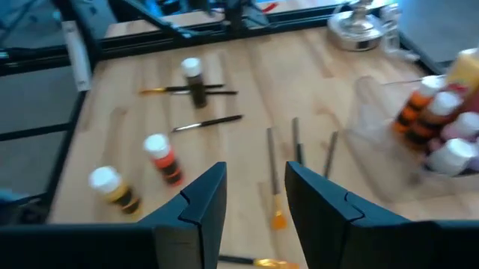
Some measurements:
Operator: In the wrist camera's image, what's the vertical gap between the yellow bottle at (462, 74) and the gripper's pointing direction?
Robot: Up: 15 mm.
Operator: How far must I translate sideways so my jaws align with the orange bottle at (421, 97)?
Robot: Right: 263 mm.
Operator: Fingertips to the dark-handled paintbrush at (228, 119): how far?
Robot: 352 mm.
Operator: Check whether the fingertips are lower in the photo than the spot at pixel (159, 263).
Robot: No.
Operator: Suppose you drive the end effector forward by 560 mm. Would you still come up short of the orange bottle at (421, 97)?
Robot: No.
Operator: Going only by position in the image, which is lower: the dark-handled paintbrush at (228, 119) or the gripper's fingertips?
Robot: The gripper's fingertips.
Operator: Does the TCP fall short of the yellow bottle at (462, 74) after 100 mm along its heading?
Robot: Yes.
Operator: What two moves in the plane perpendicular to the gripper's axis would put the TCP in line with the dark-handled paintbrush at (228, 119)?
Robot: Left: 29 mm, down: 81 mm.
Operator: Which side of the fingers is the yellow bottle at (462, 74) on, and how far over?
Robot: Right: 293 mm.
